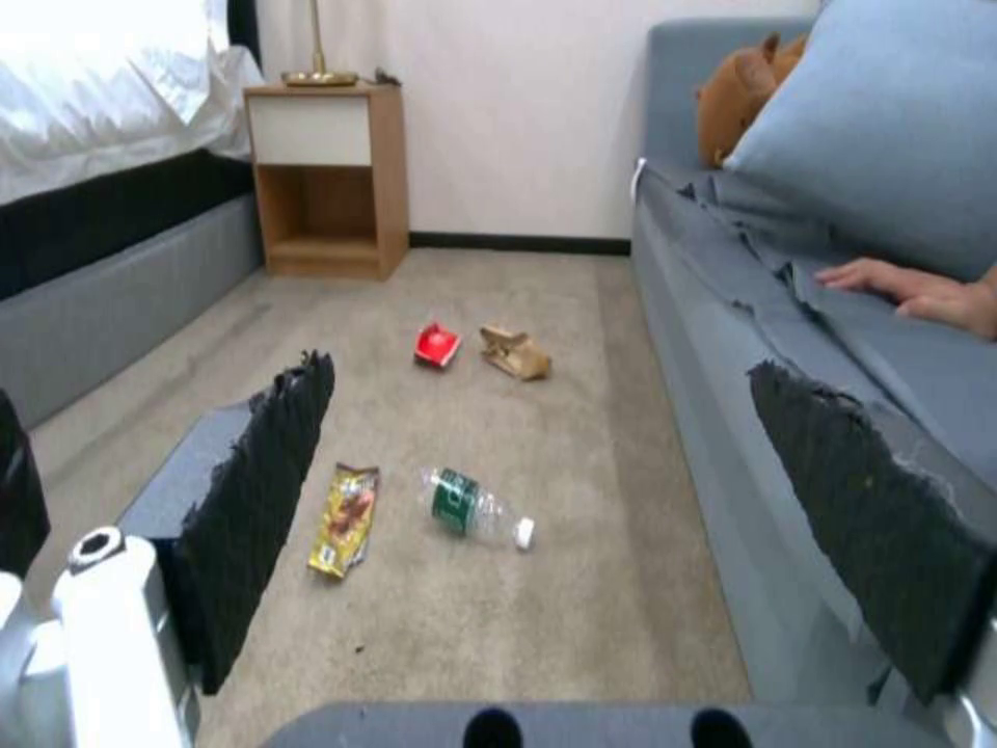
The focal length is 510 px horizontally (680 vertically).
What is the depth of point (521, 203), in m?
1.815
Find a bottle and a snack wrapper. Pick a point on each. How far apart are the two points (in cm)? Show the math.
Bottle: at (472, 506), depth: about 73.7 cm
Snack wrapper: at (347, 518), depth: about 78.0 cm
Gap across the image: about 19.6 cm
Depth gap = 78.0 - 73.7 = 4.3 cm
Total distance = sqrt(gap across the image^2 + depth gap^2) = sqrt(19.6^2 + 4.3^2) = 20.1 cm
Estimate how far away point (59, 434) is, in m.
0.960
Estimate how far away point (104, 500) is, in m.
0.821
